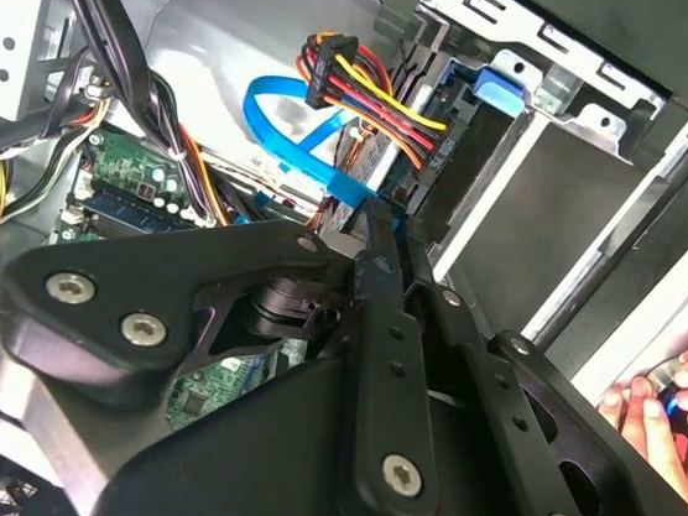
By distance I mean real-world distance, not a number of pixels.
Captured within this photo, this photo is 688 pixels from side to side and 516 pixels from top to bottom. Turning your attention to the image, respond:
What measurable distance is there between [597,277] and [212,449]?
15.5 centimetres

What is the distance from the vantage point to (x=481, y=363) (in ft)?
0.326

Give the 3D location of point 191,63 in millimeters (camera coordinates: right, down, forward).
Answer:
(-95, -121, 305)

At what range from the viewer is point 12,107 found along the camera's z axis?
15.7cm

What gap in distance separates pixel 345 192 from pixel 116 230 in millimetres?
215

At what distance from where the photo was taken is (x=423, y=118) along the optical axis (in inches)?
6.36

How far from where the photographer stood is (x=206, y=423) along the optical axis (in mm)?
70

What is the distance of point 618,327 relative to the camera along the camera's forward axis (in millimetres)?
179

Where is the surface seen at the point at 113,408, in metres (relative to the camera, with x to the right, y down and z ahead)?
(-0.033, 0.021, 0.070)

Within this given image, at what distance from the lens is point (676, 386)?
0.396 metres

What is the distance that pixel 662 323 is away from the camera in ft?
1.273

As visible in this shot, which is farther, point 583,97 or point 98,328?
point 583,97

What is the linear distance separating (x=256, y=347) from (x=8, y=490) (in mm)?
333

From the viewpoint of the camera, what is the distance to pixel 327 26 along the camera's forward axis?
0.296 metres

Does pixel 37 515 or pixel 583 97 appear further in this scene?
pixel 37 515

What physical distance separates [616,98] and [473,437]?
4.72 inches

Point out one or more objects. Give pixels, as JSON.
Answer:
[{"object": "flat blue data cable", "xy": [262, 130]}]

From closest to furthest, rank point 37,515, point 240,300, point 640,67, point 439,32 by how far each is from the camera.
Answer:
point 240,300 → point 640,67 → point 439,32 → point 37,515
